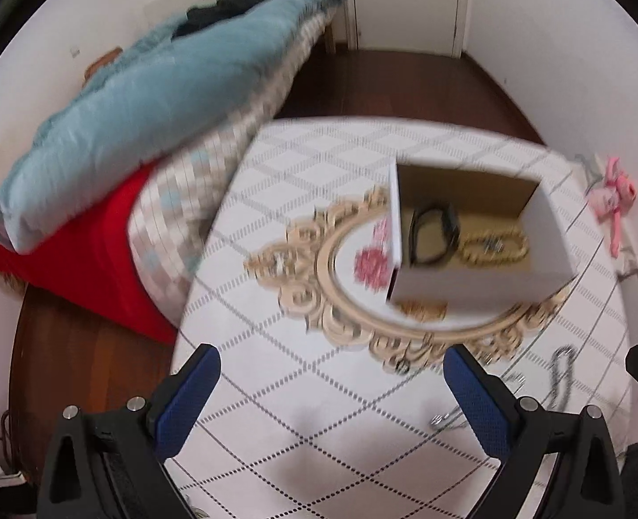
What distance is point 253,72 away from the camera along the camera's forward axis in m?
0.417

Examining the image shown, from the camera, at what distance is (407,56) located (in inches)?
60.14

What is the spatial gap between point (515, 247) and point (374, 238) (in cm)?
16.4

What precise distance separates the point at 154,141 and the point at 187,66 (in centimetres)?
14.7

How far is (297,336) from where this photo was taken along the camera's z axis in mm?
238

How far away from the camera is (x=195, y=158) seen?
359 mm

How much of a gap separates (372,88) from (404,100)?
0.211 m

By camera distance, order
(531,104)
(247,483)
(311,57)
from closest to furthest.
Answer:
(247,483) → (531,104) → (311,57)

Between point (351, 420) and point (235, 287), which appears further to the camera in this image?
point (235, 287)

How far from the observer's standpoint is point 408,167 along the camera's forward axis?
24.0 cm

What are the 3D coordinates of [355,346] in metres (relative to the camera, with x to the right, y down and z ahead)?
(0.031, 0.075, 0.227)

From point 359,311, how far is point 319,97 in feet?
4.422

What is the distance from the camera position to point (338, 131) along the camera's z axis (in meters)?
0.378

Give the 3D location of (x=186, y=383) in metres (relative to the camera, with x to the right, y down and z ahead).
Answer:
(-0.044, 0.041, 0.076)

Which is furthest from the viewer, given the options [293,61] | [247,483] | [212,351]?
[293,61]

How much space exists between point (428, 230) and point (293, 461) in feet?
0.851

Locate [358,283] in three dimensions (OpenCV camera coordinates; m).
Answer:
(0.038, 0.023, 0.256)

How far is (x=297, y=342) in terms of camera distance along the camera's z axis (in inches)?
9.24

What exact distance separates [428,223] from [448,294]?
0.092 meters

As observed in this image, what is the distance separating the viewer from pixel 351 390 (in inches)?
8.21

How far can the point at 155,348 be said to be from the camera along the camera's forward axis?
2.230 ft

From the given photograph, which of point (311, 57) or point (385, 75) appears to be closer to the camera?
point (385, 75)
